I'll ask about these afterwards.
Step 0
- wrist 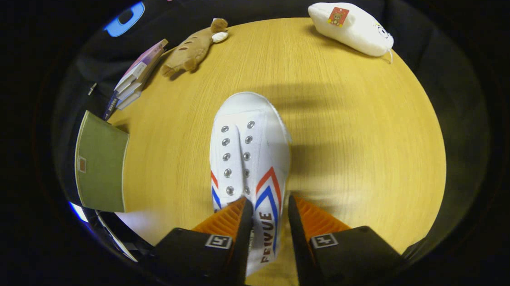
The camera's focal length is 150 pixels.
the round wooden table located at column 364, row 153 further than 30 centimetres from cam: no
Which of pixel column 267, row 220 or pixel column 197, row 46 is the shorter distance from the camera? pixel column 267, row 220
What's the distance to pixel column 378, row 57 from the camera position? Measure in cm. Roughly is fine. 18
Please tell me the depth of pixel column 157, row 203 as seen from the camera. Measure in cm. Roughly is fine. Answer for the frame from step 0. 21
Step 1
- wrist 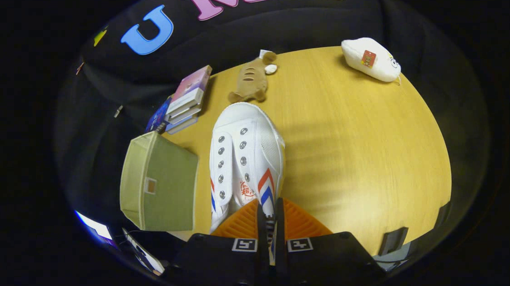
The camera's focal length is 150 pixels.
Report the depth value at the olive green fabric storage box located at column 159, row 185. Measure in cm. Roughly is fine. 29
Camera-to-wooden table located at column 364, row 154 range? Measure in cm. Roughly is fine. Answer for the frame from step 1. 24
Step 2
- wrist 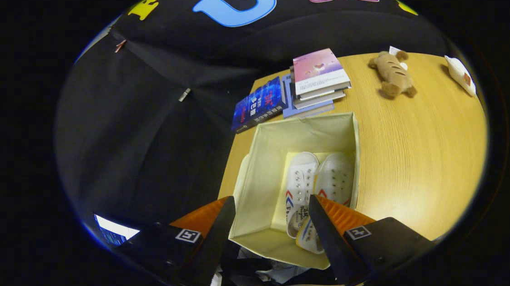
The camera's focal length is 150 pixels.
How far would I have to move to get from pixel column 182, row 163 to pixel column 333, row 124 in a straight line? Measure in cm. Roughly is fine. 87
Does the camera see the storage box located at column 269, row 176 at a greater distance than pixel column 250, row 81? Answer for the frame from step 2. no
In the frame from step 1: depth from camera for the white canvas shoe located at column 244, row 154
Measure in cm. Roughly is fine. 15
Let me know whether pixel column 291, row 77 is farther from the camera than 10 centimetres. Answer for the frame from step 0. yes
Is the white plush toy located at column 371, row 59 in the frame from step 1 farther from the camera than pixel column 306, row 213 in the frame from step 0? yes
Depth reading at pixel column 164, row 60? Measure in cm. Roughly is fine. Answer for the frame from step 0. 45
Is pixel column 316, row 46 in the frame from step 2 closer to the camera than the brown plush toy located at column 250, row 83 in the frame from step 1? no
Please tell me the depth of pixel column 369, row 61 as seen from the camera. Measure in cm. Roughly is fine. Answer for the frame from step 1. 23
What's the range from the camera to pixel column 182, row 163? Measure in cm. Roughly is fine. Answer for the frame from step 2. 84
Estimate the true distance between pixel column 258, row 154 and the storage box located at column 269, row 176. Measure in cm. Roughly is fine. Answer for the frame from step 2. 8
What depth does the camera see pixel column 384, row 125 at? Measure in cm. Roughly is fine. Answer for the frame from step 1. 24
